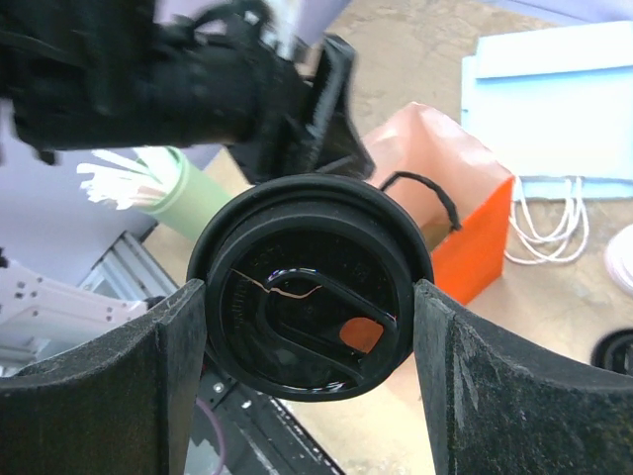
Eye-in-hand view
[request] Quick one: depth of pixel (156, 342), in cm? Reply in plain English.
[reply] I'd say 9.6 cm.
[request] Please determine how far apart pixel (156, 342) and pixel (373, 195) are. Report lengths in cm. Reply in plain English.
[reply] About 8.0 cm, straight-line.
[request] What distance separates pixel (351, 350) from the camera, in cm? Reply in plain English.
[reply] 15.3 cm, roughly.
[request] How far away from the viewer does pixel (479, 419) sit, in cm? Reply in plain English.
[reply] It's about 8.7 cm away.
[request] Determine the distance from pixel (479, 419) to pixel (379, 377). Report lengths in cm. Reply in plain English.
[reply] Roughly 6.6 cm in a straight line.
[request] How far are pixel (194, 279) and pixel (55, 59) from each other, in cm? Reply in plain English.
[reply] Around 10.9 cm.
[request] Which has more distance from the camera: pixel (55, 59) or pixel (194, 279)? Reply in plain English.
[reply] My answer is pixel (55, 59).
